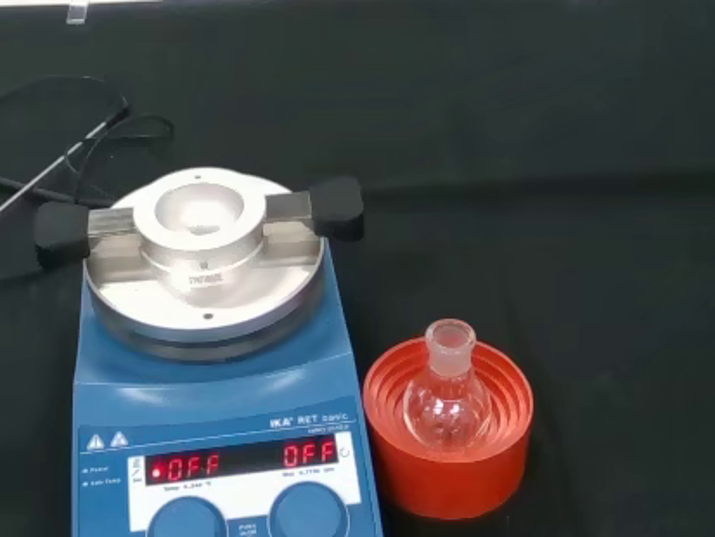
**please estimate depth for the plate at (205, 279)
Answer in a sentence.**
It's 59.2 cm away.

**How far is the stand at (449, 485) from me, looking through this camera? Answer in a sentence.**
I'd say 57.4 cm.

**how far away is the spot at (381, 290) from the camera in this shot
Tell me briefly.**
Somewhere near 72.7 cm.

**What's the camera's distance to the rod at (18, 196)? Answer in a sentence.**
The camera is 79.5 cm from the rod at (18, 196).

